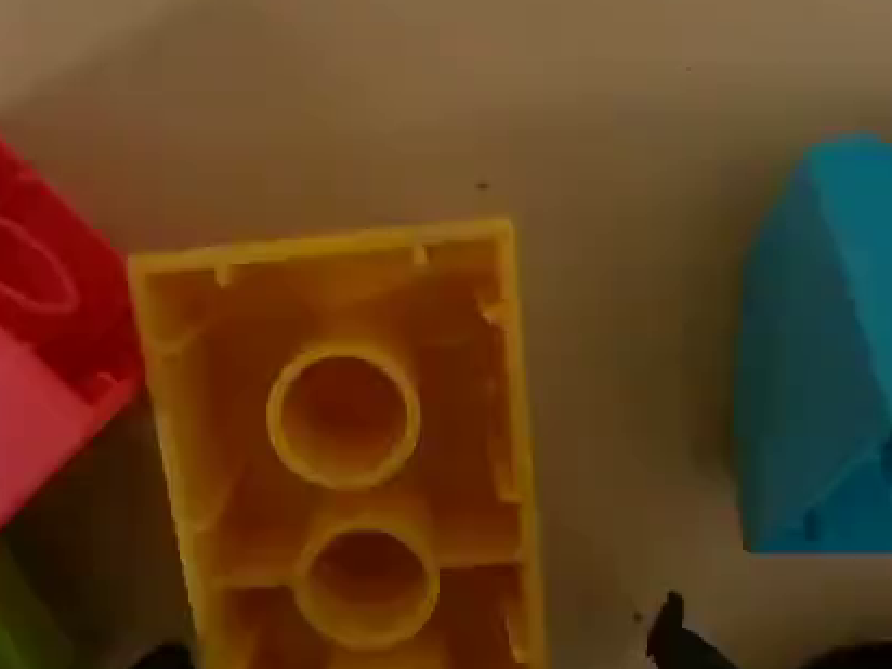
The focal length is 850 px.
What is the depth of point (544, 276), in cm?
9.4
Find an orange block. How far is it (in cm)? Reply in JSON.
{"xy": [340, 373], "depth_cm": 7.8}
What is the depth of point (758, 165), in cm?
9.1
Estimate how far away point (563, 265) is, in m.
0.09
